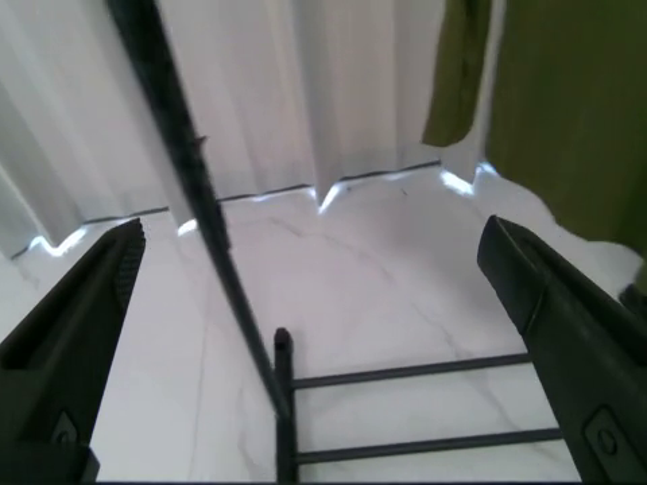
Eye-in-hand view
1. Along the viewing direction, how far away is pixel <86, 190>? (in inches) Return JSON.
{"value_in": 48.3}
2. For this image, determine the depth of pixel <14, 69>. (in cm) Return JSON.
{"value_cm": 96.8}
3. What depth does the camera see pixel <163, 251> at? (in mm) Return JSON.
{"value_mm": 1196}
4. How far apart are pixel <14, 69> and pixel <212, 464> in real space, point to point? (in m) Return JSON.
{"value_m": 1.001}
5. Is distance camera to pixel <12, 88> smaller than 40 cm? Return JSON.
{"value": false}
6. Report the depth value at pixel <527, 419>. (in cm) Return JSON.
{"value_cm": 79.5}
